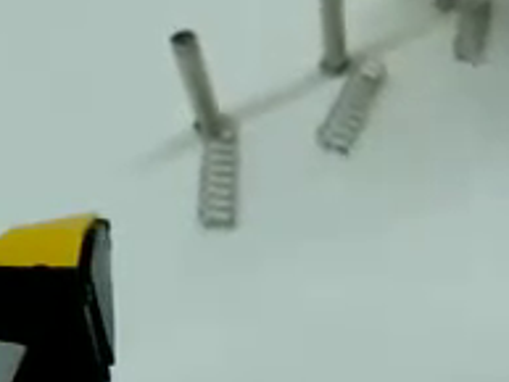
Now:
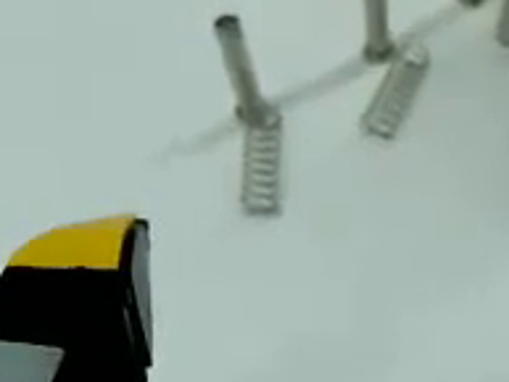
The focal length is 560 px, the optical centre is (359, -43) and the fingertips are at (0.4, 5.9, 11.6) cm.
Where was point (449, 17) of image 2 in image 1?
[406, 31]
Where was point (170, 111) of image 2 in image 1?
[129, 123]
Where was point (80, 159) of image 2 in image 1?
[42, 168]
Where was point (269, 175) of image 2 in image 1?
[227, 188]
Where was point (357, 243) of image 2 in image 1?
[314, 255]
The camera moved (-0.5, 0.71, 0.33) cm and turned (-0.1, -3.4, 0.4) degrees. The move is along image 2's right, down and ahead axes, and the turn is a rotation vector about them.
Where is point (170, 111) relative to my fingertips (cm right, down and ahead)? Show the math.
Match in image 1: (129, 123)
Lens distortion: too large to triangulate
Estimated depth ≈ 26.1 cm
Right of the camera ≈ -9.5 cm
Down from the camera ≈ 7.7 cm
From the fingertips = (right, down, depth) - fingertips = (-9.5, 7.7, 26.1) - (0.4, 5.9, 11.6) = (-9.9, 1.8, 14.5) cm
Between the fingers? no
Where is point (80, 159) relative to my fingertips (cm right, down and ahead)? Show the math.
Match in image 1: (42, 168)
Lens distortion: too large to triangulate
Estimated depth ≈ 23.5 cm
Right of the camera ≈ -13.5 cm
Down from the camera ≈ 9.8 cm
From the fingertips = (right, down, depth) - fingertips = (-13.5, 9.8, 23.5) - (0.4, 5.9, 11.6) = (-13.9, 3.9, 11.9) cm
Between the fingers? no
